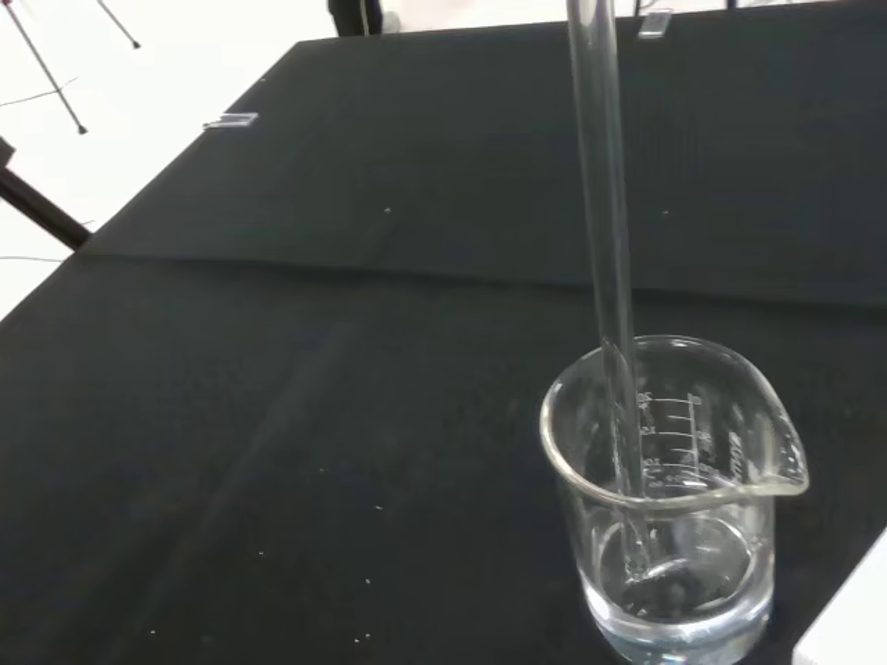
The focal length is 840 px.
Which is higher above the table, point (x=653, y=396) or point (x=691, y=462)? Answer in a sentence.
Of point (x=653, y=396) and point (x=691, y=462), point (x=653, y=396) is higher.

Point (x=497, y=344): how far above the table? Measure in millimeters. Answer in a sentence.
Relative to the table, the height of point (x=497, y=344) is 0 mm.

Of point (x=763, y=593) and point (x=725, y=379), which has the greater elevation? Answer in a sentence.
The one that's higher is point (x=725, y=379).

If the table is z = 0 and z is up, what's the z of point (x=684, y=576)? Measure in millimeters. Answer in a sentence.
Measured up from the table, point (x=684, y=576) is at 40 mm.

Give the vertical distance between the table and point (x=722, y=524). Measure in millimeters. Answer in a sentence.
Relative to the table, the height of point (x=722, y=524) is 65 mm.

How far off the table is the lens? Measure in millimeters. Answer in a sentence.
The camera is 288 mm above the table.

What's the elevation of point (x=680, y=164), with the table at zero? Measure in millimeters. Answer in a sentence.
Measured up from the table, point (x=680, y=164) is at 0 mm.

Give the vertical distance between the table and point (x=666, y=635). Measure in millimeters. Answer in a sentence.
Point (x=666, y=635) is 26 mm above the table.

